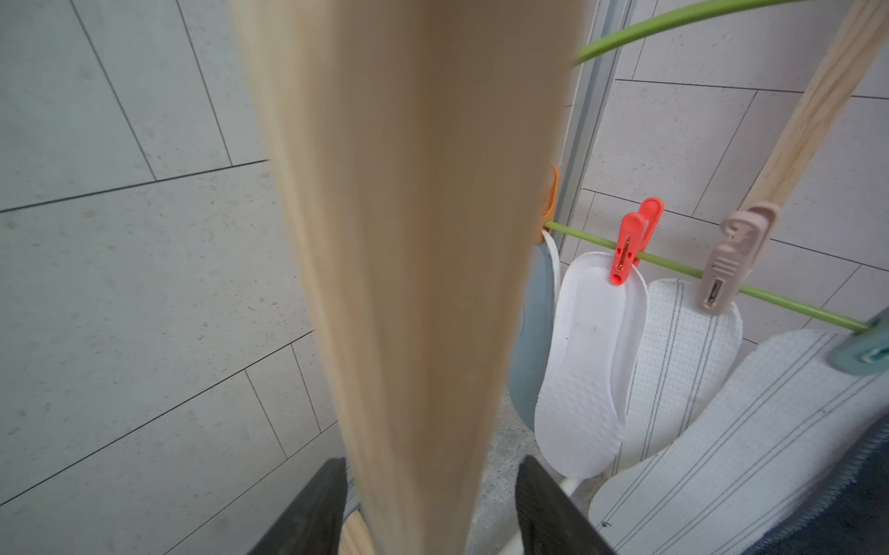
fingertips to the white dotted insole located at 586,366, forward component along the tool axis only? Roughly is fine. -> 0.13m
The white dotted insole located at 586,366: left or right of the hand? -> right
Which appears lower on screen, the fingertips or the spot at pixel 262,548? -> the spot at pixel 262,548
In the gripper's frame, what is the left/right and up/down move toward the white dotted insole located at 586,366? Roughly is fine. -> 0.12m to the right, then 0.07m down
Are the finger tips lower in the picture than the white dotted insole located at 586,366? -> yes
